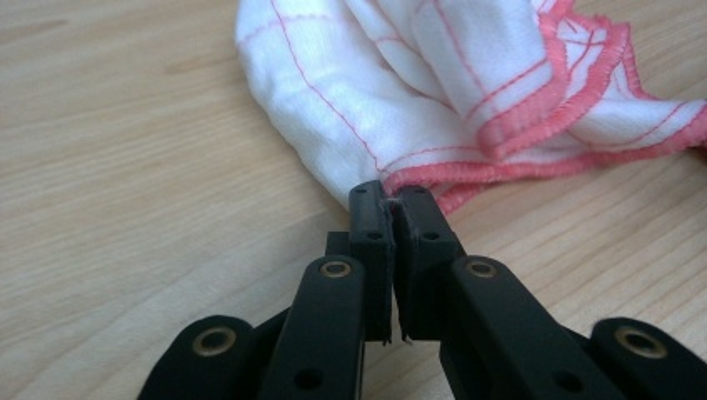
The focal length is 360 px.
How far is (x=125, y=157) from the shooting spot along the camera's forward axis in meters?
0.132

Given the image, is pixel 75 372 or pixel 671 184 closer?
pixel 75 372

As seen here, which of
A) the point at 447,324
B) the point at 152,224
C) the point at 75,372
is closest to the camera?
the point at 447,324

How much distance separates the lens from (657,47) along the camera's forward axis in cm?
17.2

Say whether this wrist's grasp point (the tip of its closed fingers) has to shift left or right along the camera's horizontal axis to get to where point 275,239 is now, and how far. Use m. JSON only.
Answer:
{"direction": "left", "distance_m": 0.036}

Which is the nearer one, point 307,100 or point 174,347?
point 174,347

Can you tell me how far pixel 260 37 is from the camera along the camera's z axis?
0.136 metres

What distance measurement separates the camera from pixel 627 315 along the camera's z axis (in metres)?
0.109

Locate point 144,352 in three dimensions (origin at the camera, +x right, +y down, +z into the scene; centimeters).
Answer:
(-5.8, 4.3, 10.1)

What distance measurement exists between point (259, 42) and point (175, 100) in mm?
43

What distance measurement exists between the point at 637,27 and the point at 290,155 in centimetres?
18.5

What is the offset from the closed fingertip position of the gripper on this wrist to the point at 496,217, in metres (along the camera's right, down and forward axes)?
(0.039, 0.000, 0.012)

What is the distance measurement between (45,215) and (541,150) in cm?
16.8

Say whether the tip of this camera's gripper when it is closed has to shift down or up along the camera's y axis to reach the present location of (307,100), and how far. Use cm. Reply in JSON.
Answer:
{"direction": "up", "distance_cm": 4.0}

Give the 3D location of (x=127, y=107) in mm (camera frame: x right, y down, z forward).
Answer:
(-90, -37, 144)

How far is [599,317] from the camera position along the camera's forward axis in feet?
0.357

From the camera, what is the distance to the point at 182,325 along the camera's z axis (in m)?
0.105

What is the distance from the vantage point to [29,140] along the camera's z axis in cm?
13.5

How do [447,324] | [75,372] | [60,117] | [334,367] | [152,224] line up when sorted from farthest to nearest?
1. [60,117]
2. [152,224]
3. [75,372]
4. [447,324]
5. [334,367]

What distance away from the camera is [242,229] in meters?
0.120

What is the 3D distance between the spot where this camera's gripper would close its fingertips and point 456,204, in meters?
0.023

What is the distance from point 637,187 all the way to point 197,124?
16.8 cm

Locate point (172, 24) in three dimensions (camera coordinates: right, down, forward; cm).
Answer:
(-8.5, -8.3, 16.9)

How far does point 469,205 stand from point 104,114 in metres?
0.144

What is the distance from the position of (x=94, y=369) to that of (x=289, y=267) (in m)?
0.059

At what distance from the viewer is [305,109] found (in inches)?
4.71

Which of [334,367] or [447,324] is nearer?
[334,367]
